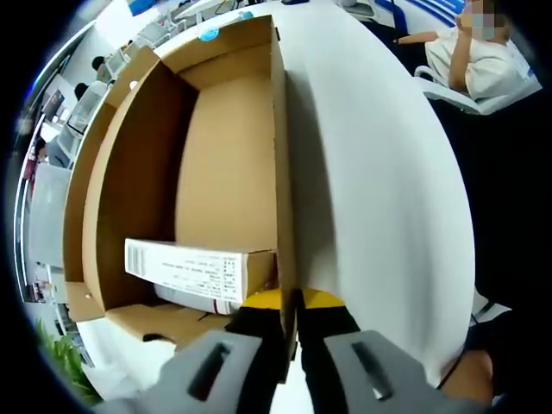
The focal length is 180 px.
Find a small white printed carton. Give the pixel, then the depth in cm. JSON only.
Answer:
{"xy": [198, 272], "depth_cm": 9.1}

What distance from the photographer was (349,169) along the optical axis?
0.159m

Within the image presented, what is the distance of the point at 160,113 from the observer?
16.0 cm

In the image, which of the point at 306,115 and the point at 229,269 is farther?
the point at 306,115

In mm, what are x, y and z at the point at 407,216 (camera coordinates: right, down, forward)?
(114, 6, 143)

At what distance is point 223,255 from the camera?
91 millimetres

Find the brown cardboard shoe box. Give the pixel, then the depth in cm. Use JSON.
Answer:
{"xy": [228, 164], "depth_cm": 17.5}

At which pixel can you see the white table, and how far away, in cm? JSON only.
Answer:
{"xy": [371, 172], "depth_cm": 15.6}

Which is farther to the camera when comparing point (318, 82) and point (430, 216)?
point (318, 82)

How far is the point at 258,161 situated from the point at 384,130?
5.41 inches

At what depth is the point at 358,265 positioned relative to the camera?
143mm

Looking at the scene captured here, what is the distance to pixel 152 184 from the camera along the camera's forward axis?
0.517 feet

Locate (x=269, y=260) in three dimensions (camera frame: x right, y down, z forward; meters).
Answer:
(-0.012, 0.038, 0.131)

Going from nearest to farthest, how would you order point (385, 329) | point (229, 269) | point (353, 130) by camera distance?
1. point (229, 269)
2. point (385, 329)
3. point (353, 130)

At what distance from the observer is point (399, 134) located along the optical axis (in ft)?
0.516

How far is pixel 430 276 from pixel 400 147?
135 millimetres

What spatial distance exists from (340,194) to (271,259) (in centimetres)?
8.1

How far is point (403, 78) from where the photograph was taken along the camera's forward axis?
0.170m

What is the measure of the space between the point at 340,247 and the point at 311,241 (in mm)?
25

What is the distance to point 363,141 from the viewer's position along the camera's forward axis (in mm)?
162
